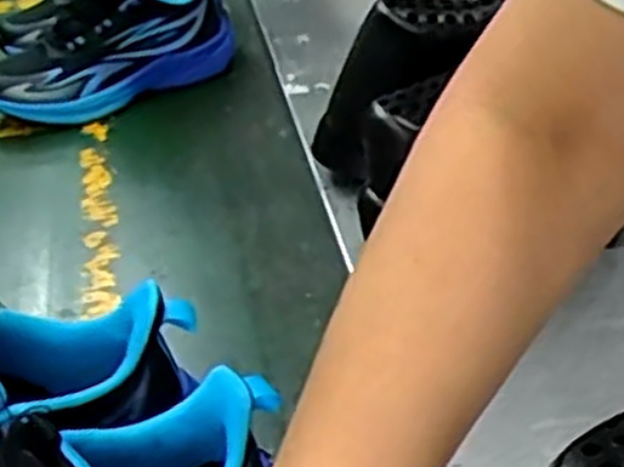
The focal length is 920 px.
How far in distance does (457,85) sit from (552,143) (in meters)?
0.042

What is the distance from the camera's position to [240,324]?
65.2cm

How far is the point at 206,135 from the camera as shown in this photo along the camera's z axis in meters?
0.882

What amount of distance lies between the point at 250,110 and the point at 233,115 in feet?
0.100

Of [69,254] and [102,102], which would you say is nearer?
[69,254]

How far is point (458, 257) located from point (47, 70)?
72.3 cm

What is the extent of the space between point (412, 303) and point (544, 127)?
0.218ft

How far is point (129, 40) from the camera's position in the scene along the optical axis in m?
0.931

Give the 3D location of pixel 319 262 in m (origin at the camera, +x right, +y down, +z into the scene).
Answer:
(0.006, 0.022, 0.709)

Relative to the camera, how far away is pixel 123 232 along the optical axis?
77.5cm

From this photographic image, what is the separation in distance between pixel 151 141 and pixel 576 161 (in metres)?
0.660

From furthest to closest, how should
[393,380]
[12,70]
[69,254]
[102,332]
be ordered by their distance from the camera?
[12,70] → [69,254] → [102,332] → [393,380]

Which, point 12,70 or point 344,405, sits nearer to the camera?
point 344,405

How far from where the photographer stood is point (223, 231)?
75.2 centimetres

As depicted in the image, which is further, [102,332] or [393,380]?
[102,332]

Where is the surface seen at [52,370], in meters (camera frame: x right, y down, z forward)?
(-0.151, 0.080, 0.542)

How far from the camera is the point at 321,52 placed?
3.213 feet

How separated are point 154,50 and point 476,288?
72.6 cm

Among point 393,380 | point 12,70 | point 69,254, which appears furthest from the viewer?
point 12,70

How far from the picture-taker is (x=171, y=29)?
944 millimetres

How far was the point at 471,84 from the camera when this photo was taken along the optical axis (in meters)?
0.297

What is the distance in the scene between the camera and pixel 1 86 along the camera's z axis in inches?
36.01

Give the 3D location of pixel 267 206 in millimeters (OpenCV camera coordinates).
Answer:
(-37, -22, 778)
